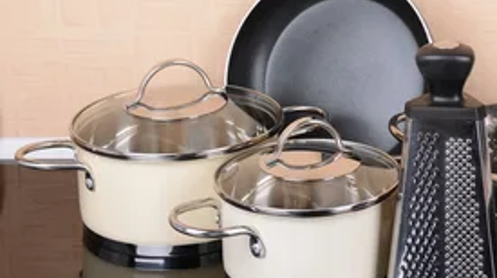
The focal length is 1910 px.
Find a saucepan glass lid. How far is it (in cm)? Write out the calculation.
Location: (176, 120)
Edge pixels: (71, 127), (281, 112)
Apparent size = √((281 - 71)² + (127 - 112)²) = 211 px
Real size ≈ 19.5 cm
Depth = focal length · real size / apparent size = 1910 · 19.5 / 211 = 176.5 cm
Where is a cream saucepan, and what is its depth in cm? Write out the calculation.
Location: (154, 161)
Edge pixels: (80, 210), (257, 92)
Apparent size = √((257 - 80)² + (210 - 92)²) = 213 px
Real size ≈ 19.6 cm
Depth = focal length · real size / apparent size = 1910 · 19.6 / 213 = 175.8 cm
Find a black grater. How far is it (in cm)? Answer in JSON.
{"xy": [447, 195], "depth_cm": 162.8}
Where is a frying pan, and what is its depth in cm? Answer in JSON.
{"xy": [338, 24], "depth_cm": 203.3}
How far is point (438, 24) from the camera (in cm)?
205.4
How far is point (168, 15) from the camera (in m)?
2.070
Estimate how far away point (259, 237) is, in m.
1.650
